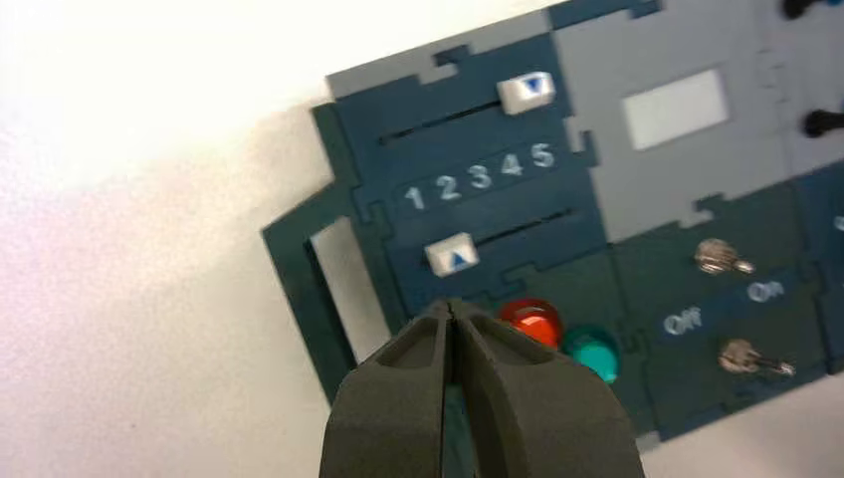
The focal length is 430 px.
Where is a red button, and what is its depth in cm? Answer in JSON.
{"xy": [532, 322], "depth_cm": 19.0}
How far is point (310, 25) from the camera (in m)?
0.254
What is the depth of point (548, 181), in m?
0.192
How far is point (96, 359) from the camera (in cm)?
26.0
